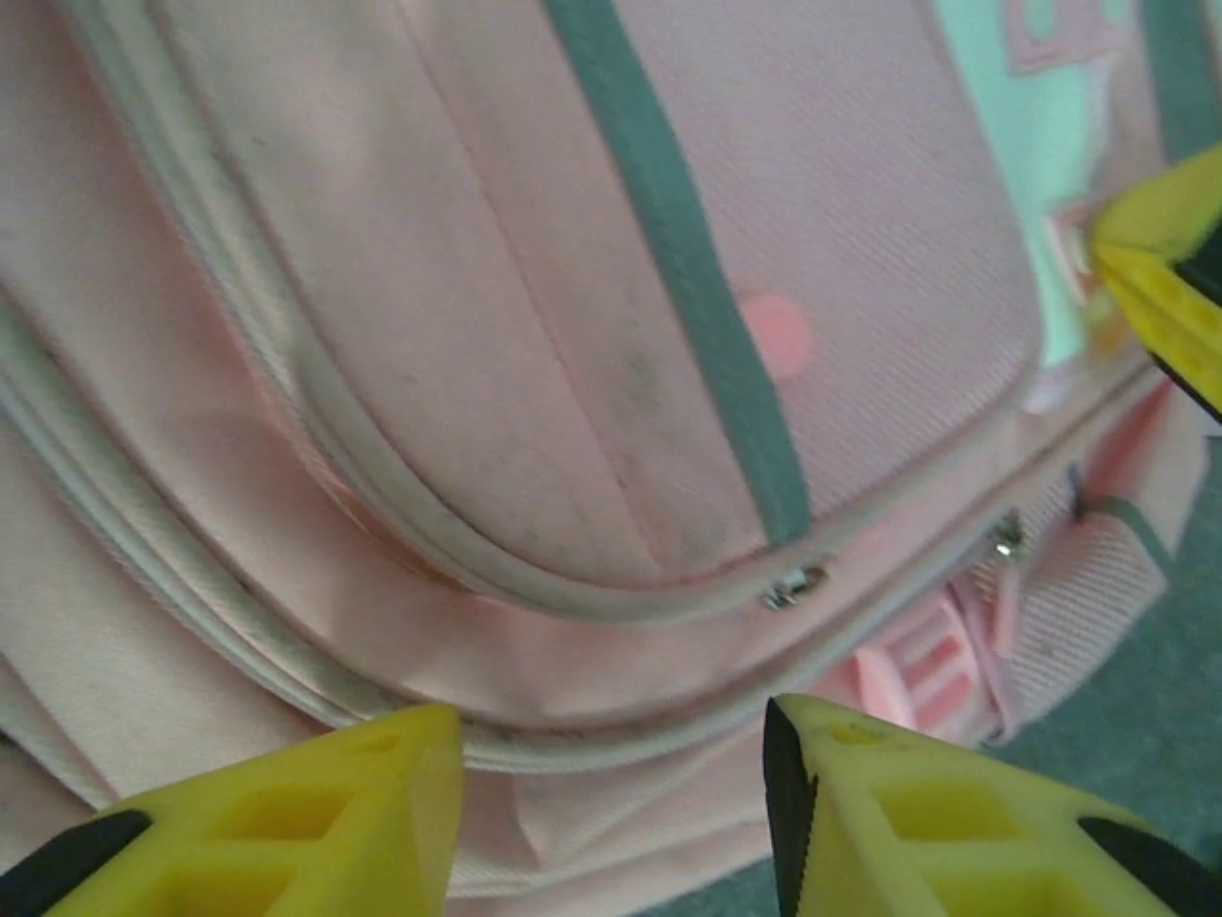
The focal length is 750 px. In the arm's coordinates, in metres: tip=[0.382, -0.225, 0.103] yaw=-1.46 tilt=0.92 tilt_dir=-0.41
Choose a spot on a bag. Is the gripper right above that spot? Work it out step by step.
Bag: at (541, 367)
Going straight down, the gripper lands at: (524, 733)
Gap right in the picture ≈ -0.008 m, ignoring height (the point only appears right of the landing spot because of the viewpoint)
Gap up in the picture ≈ 0.051 m
Picture right, in the arm's axes = (cos(yaw), sin(yaw)) = (cos(-1.46), sin(-1.46)) = (0.111, -0.994)
Picture up, in the arm's axes = (-sin(yaw), cos(yaw)) = (0.994, 0.111)
Move = gap right * picture right + gap up * picture up = -0.008 * (0.111, -0.994) + 0.051 * (0.994, 0.111) = (0.050, 0.014) m
Goal = tip + move = (0.382, -0.225) + (0.050, 0.014) = (0.432, -0.211) m
Length of the move = sqrt(0.050^2 + 0.014^2) = 0.052 m
Lined up (within 0.02 m)? 0.052 >= 0.02, so no
